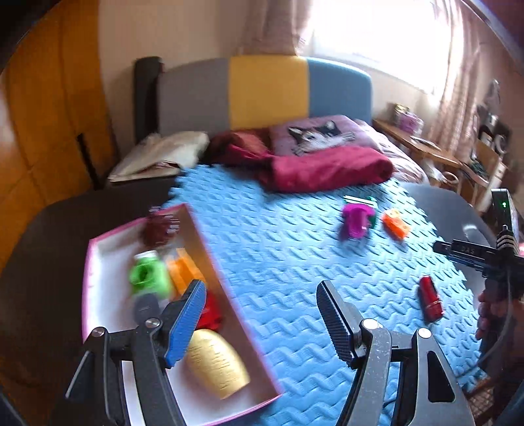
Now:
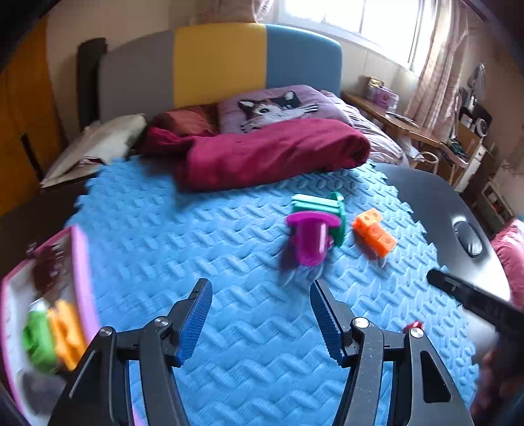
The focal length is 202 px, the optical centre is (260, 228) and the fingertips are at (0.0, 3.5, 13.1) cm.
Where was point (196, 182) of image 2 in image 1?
[280, 185]
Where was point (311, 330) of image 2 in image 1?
[360, 273]
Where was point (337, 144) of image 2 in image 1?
[371, 165]
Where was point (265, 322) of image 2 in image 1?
[333, 266]
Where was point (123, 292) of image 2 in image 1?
[233, 249]
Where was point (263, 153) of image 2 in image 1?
[322, 170]
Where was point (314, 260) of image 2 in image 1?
[360, 233]
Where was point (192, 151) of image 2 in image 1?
[274, 165]
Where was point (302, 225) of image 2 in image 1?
[352, 212]
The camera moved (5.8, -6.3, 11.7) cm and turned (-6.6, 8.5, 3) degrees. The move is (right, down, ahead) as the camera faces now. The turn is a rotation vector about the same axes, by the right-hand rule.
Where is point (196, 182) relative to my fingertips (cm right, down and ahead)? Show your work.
Same point in image 1: (280, 185)
Lens distortion: too large to triangulate
Depth ≈ 23.7 cm
Right of the camera ≈ -7.8 cm
Down from the camera ≈ -5.8 cm
Offset = (right, down, depth) - fingertips = (-7.8, -5.8, 23.7) - (0.0, 3.5, 13.1) = (-7.8, -9.3, 10.6) cm
Would closing now pinch that exact spot? no
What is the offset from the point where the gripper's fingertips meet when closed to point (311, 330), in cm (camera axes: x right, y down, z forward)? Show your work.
Same point in image 1: (360, 273)
Lens distortion: large, but it mostly cancels out here
Corrected for the turn = (360, 273) rotated by (6.6, -8.5, -3) degrees = (325, 243)
Parallax in y = 243 - 330 = -87 px
Pixels from centre = 243 - 228 = 15 px
Depth = (focal length × move down - pixels from centre × move ahead) / parallax = (202 × (-6.3) - 15 × 11.7) / (-87) = (-1272.6 - 175.5) / (-87) = -1448.1 / (-87) = 16.6 cm
Right of the camera ≈ 4.8 cm
Down from the camera ≈ 9.4 cm
Offset = (right, down, depth) - fingertips = (4.8, 9.4, 16.6) - (0.0, 3.5, 13.1) = (4.8, 5.9, 3.5) cm
Would closing now pinch that exact spot? no
